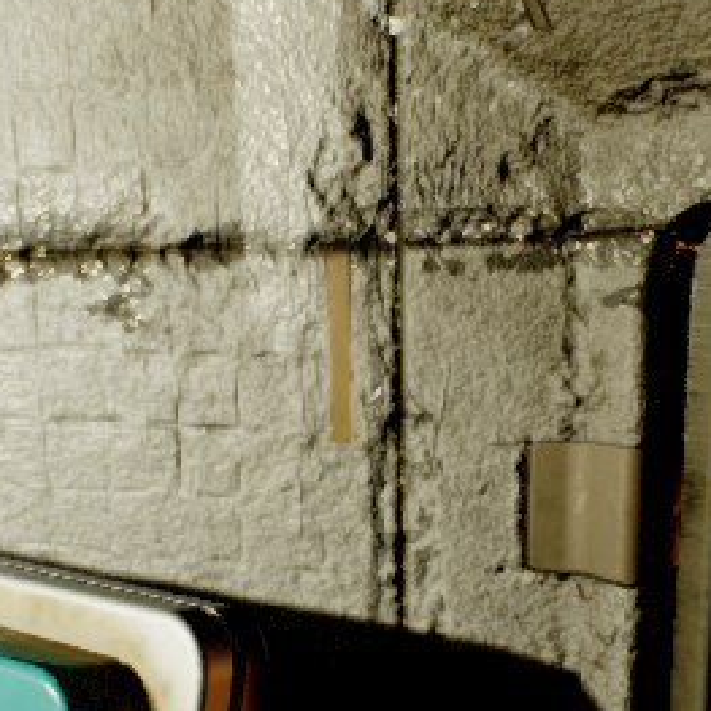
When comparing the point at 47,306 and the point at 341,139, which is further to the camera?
the point at 47,306

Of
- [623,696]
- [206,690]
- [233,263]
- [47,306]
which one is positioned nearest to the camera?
[206,690]

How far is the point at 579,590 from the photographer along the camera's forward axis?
1.19 metres

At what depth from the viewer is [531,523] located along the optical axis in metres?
1.21

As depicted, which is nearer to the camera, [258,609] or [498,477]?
[498,477]

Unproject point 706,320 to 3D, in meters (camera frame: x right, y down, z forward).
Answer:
(0.47, -0.04, 1.15)

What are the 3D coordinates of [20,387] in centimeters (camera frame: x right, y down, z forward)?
(-54, 6, 141)

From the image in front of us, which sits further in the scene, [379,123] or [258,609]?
[258,609]

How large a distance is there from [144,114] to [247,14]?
0.20 metres

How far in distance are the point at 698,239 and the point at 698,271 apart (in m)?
0.04

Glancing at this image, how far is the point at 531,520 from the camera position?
1.21 metres

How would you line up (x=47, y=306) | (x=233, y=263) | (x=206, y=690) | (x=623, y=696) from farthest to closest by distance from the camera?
1. (x=47, y=306)
2. (x=233, y=263)
3. (x=623, y=696)
4. (x=206, y=690)

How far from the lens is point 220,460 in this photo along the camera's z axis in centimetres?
133

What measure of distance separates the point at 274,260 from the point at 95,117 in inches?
13.5

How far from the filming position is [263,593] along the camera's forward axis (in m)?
1.32

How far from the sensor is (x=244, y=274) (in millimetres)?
1300

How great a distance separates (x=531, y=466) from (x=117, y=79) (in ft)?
2.68

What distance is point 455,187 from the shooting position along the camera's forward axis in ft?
3.97

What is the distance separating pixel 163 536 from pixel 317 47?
0.76 m

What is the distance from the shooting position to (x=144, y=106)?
1.32 m

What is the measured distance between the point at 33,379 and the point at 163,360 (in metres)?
0.23

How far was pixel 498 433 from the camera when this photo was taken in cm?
121

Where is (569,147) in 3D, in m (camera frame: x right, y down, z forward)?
(0.28, -0.26, 1.17)
